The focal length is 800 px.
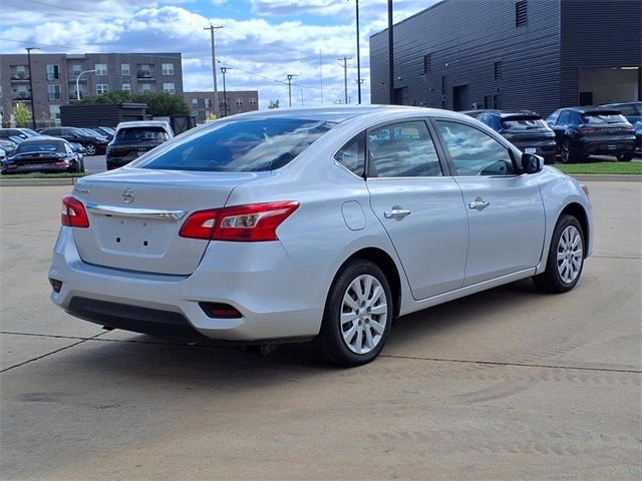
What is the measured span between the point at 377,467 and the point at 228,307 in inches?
52.3

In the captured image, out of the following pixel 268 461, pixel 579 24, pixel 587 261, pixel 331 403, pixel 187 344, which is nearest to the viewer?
pixel 268 461

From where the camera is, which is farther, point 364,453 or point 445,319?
point 445,319

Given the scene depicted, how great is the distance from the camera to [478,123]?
6535 mm

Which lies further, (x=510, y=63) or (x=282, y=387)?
(x=510, y=63)

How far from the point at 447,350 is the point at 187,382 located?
1.84 metres

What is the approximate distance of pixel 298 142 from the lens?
17.4 feet

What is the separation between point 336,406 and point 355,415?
0.18m

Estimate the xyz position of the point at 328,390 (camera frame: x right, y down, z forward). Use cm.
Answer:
(5, 91, 484)

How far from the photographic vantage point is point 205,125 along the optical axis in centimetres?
621

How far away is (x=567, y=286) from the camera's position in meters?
7.24

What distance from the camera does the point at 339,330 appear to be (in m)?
5.03

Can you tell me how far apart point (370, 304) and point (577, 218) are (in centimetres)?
308

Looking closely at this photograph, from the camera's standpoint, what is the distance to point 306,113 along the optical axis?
5863 mm

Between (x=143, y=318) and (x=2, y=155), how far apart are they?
28.5m

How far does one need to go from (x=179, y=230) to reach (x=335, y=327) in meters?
1.14

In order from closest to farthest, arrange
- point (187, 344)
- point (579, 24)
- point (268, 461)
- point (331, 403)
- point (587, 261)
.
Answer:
1. point (268, 461)
2. point (331, 403)
3. point (187, 344)
4. point (587, 261)
5. point (579, 24)

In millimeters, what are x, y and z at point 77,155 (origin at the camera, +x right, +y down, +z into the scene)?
(-7340, -2558, 24141)

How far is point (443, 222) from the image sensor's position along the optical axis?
5734mm

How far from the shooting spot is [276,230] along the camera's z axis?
4652 mm

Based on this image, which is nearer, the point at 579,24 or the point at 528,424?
the point at 528,424

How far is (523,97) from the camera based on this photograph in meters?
47.4

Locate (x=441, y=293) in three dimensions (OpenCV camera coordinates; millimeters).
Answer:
(882, 384, 5836)
